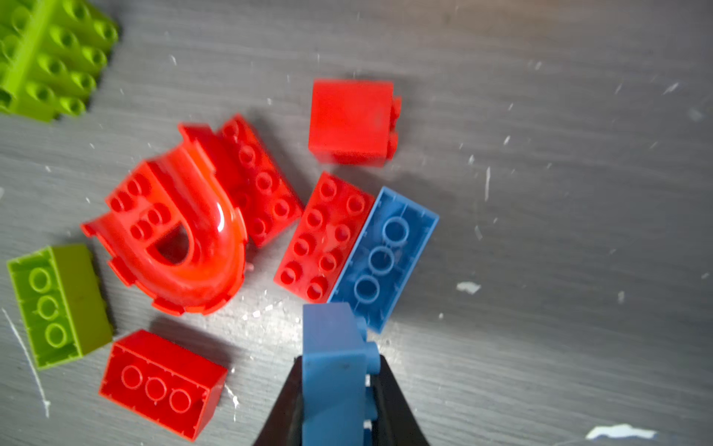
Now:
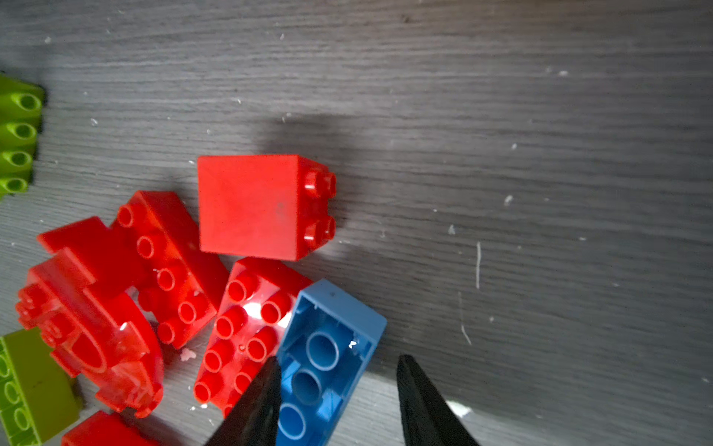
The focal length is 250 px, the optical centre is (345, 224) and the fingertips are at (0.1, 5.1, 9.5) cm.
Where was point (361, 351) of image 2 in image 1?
[427, 226]
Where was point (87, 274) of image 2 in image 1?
[209, 164]
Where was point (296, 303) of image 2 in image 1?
[378, 198]
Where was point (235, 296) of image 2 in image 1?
[326, 193]
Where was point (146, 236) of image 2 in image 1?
[246, 148]
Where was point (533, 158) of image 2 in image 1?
[522, 114]
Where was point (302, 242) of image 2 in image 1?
[389, 144]
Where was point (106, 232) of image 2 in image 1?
[214, 138]
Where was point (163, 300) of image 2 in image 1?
[255, 201]
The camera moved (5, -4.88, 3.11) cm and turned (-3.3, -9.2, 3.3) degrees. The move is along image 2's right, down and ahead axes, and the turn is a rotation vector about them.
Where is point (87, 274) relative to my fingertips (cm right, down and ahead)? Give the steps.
Same point in image 1: (209, 164)
Lens distortion: small
With the camera's turn undone = (209, 164) rotated by (3.3, 9.2, -3.3) degrees = (252, 160)
Disparity in x = 252 - 87 = 165 px
Pixels from centre = 252 - 345 = -93 px
Depth = (focal length * move right - pixels from centre * move ahead) / disparity = (250 * 5 - (-93) * 3.11) / 165 = (1250 - (-289.23)) / 165 = 1539.23 / 165 = 9.3 cm
Right of the camera ~ -9.7 cm
Down from the camera ~ 1.7 cm
From the fingertips = (right, down, depth) - fingertips = (-9.7, 1.7, 9.3) - (0.1, 5.1, 9.5) = (-9.8, -3.4, -0.2) cm
Between the fingers? no
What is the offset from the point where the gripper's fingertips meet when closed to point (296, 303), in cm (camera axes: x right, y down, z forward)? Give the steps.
Same point in image 1: (378, 198)
Lens distortion: small
With the camera's turn undone = (378, 198) rotated by (3.3, 9.2, -3.3) degrees = (418, 179)
Disparity in y = 179 - 303 = -124 px
Pixels from centre = 179 - 224 = -45 px
Depth = (focal length * move down - pixels from centre * move ahead) / disparity = (250 * (-4.88) - (-45) * 3.11) / (-124) = (-1220 - (-139.95)) / (-124) = -1080.05 / (-124) = 8.7 cm
Right of the camera ~ -1.7 cm
Down from the camera ~ 2.6 cm
From the fingertips = (right, down, depth) - fingertips = (-1.7, 2.6, 8.7) - (0.1, 5.1, 9.5) = (-1.8, -2.5, -0.8) cm
Between the fingers? no
